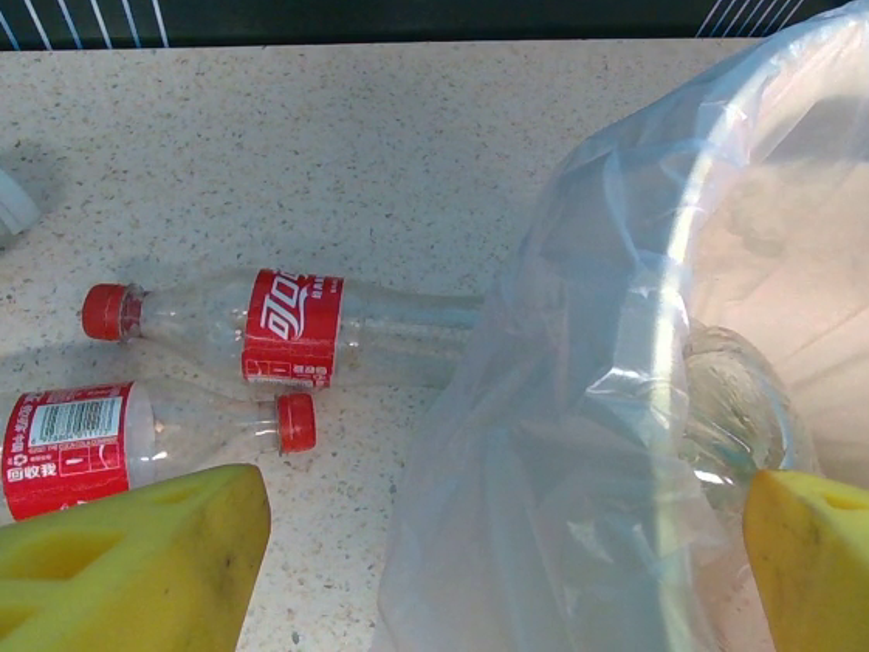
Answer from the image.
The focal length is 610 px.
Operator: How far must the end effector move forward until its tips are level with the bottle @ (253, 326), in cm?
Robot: 19.3 cm
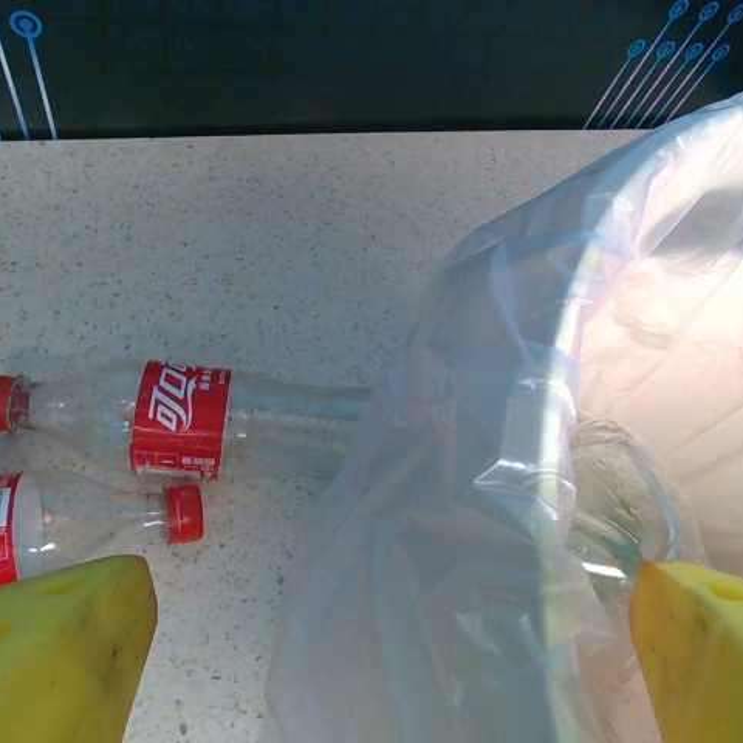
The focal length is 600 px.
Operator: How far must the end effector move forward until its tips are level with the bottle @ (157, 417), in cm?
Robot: 19.3 cm
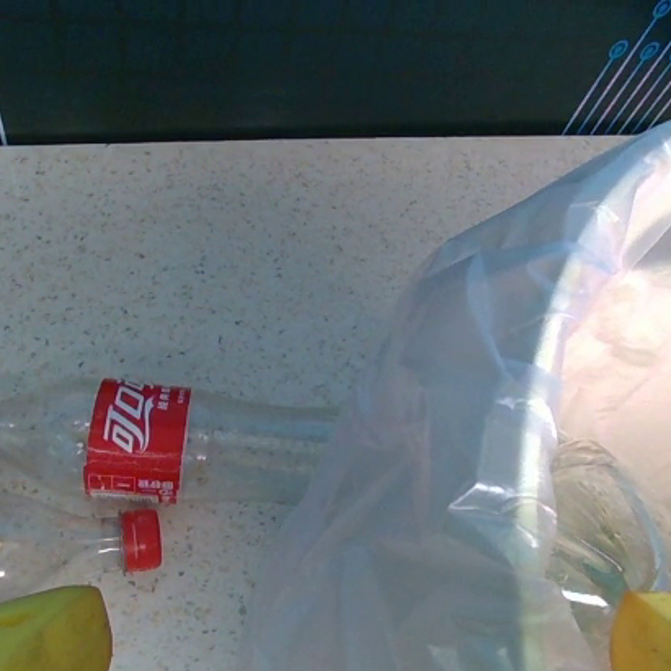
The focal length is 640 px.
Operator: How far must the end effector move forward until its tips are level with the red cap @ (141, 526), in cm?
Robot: 17.7 cm
